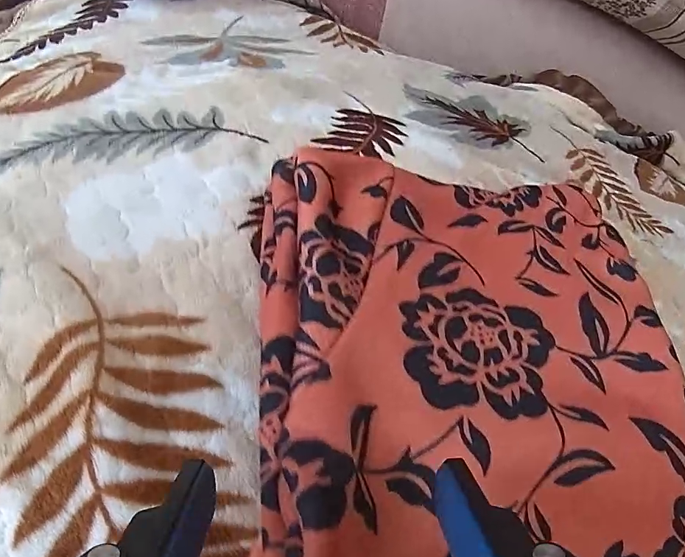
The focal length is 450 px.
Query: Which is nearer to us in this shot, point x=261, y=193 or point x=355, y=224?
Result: Point x=355, y=224 is the nearer one.
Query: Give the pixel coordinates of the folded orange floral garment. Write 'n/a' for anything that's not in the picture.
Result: x=470, y=360
